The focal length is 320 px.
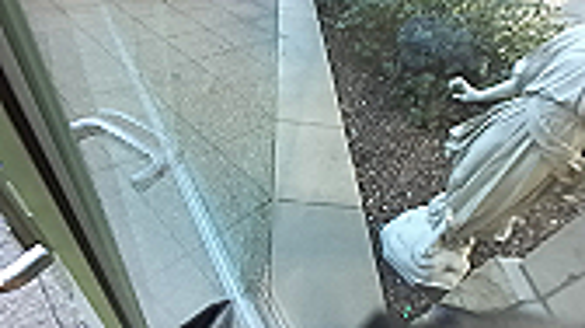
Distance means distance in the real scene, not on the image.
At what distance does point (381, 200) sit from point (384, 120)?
0.641m

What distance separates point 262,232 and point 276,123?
2.276 ft

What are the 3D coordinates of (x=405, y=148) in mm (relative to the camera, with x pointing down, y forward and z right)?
(-95, 1906, 691)

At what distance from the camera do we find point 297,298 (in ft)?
4.000

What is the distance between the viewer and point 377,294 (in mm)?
1275

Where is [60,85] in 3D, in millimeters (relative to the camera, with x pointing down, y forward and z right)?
(-86, 343, -251)

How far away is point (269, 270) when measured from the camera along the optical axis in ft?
4.224

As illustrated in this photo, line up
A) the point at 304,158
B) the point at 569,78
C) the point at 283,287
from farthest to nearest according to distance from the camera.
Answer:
the point at 304,158
the point at 283,287
the point at 569,78

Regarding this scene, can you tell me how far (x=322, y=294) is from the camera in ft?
4.069

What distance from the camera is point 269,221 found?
142.1 centimetres

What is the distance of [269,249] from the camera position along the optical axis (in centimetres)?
134.6

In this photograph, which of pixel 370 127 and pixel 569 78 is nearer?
pixel 569 78

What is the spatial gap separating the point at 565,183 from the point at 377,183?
0.903 m

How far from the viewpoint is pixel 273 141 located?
5.538ft

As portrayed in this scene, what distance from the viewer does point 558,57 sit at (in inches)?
32.35

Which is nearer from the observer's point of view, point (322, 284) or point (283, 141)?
point (322, 284)

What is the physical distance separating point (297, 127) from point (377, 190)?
1.951 ft

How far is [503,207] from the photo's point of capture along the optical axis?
37.37 inches

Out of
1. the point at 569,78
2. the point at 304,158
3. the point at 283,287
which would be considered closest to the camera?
the point at 569,78

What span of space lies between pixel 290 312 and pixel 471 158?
0.832 metres

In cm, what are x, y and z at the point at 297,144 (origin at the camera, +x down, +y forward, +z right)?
(-10.8, 178.5, 3.5)

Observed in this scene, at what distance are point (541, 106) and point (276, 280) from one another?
104.3 cm
